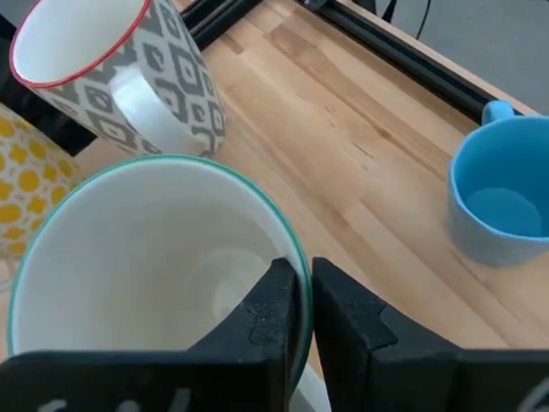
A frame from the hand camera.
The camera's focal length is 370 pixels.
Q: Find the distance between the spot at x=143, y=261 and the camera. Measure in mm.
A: About 145 mm.
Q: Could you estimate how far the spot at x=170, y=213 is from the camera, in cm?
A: About 13.7 cm.
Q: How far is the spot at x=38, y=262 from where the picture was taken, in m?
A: About 0.115 m.
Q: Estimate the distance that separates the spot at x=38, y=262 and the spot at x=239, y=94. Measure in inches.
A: About 15.5 in.
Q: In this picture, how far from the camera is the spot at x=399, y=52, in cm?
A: About 40.2 cm.
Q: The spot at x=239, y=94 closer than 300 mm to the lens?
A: No.
